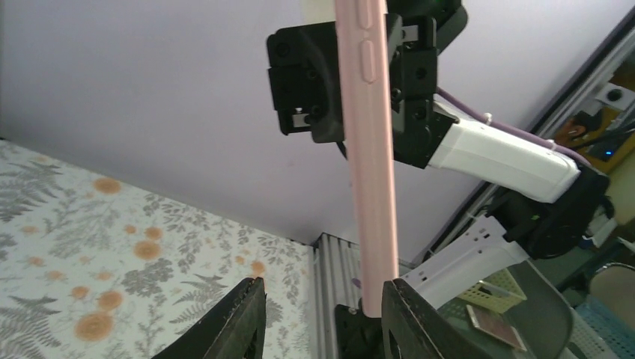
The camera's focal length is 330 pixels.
Which is further off, the spot at x=397, y=93 or the spot at x=37, y=41? Reply in plain English.
Answer:
Comparing how far the spot at x=397, y=93 and the spot at x=37, y=41 are from the camera, the farther is the spot at x=37, y=41.
What's the range from the camera to the spot at x=220, y=203? Reply in plain English.
Answer:
Relative to the camera, the spot at x=220, y=203 sits at a depth of 73.0 centimetres.
Give me the depth of the spot at x=583, y=16. Reply in plain English.
Answer:
The spot at x=583, y=16 has a depth from the camera of 58.9 centimetres.
farther from camera: the spot at x=511, y=38 than the spot at x=439, y=319? Write 1 for yes and 0 for no.
Answer:
1
